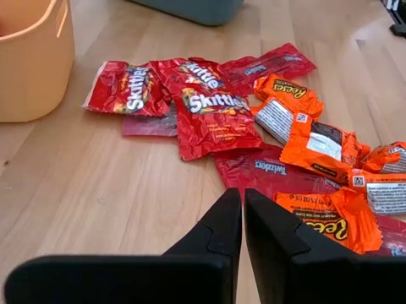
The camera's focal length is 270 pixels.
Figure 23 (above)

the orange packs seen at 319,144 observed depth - 8.3 in
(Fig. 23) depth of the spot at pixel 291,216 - 3.0 in
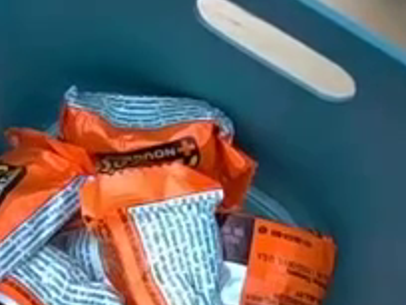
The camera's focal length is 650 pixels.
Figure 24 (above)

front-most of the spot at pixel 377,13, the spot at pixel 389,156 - the spot at pixel 389,156
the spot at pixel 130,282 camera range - 6.8 in
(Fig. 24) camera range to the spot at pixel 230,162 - 8.0 in
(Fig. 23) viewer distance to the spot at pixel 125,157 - 8.5 in
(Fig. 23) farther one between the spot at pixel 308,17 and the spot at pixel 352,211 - the spot at pixel 308,17
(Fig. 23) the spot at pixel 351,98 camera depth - 11.7 in
